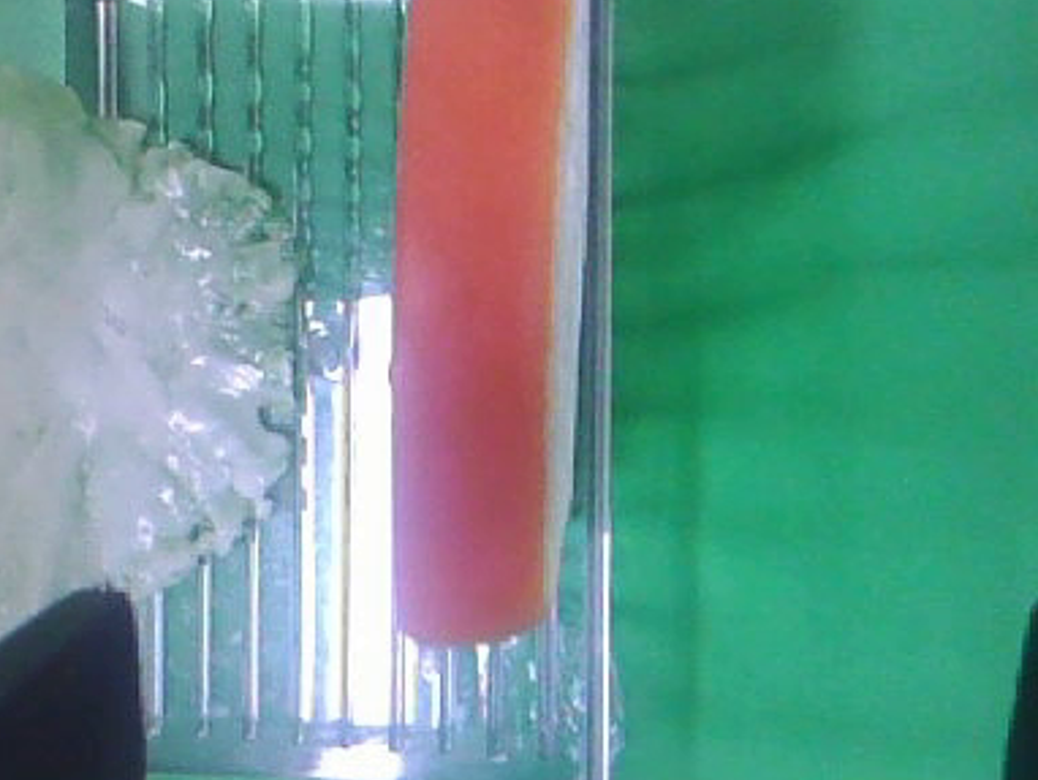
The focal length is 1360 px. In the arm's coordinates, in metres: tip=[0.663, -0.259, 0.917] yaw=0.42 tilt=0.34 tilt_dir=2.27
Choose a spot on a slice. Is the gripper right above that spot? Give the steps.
Slice: pixel (493, 93)
Spot straight below the gripper: (637, 458)
Offset right in the picture ≈ -0.014 m
Offset up in the picture ≈ 0.059 m
Picture right, in the arm's axes = (cos(yaw), sin(yaw)) = (cos(0.42), sin(0.42)) = (0.913, 0.408)
Picture up, in the arm's axes = (-sin(yaw), cos(yaw)) = (-0.408, 0.913)
Move = offset right × picture right + offset up × picture up = -0.014 × (0.913, 0.408) + 0.059 × (-0.408, 0.913) = (-0.037, 0.048) m
New position = tip + move = (0.663, -0.259) + (-0.037, 0.048) = (0.626, -0.211) m
Length of the move = √((-0.037)² + 0.048²) = 0.061 m
Lined up (within 0.02 m)? 0.061 ≥ 0.02, so no
